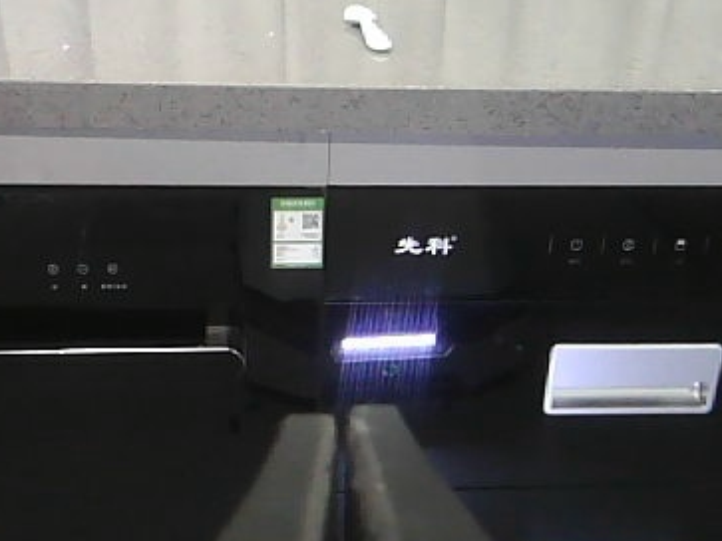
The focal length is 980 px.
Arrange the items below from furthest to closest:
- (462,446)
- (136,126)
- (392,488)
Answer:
(462,446) > (136,126) > (392,488)

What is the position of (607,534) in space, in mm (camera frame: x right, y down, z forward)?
(245, 262, 1007)

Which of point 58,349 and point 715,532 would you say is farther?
point 715,532

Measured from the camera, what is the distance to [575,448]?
0.958 metres

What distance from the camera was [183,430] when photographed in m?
0.892

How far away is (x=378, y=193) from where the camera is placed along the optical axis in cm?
82.3

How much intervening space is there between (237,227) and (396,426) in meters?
0.723

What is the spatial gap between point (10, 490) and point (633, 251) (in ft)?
1.951

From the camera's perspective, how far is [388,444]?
10.7 centimetres

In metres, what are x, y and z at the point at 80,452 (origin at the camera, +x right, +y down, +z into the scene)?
(-0.251, 0.163, 0.888)

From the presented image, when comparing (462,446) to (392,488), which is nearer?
(392,488)

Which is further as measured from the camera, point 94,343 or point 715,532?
point 715,532

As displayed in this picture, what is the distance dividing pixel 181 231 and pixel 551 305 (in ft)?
1.093

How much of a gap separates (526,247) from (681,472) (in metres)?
0.299

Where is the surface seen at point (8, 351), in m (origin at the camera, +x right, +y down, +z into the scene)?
(-0.296, 0.068, 0.828)

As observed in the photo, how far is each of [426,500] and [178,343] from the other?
2.540ft

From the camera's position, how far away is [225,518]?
939 millimetres

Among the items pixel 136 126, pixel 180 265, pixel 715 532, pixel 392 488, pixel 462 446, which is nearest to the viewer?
pixel 392 488

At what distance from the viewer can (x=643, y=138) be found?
0.821 meters

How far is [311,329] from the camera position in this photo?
0.870 m

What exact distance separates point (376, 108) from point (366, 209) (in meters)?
0.092

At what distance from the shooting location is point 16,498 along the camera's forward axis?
89.9 centimetres

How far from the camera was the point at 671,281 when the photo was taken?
891 millimetres
